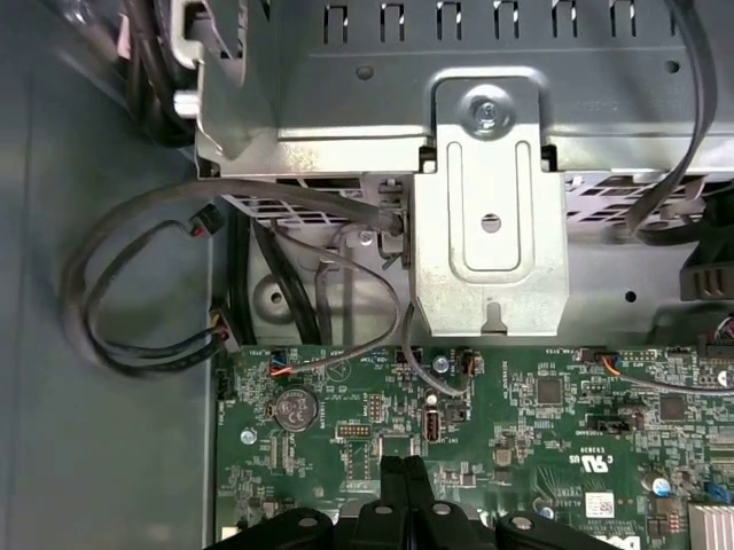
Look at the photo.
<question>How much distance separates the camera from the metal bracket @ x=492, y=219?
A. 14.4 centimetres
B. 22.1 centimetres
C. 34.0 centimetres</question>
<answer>A</answer>
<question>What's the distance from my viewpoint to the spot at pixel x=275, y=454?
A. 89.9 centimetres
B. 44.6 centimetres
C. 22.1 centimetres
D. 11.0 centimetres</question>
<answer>C</answer>
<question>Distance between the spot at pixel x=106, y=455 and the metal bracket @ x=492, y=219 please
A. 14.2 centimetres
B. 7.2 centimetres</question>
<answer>A</answer>
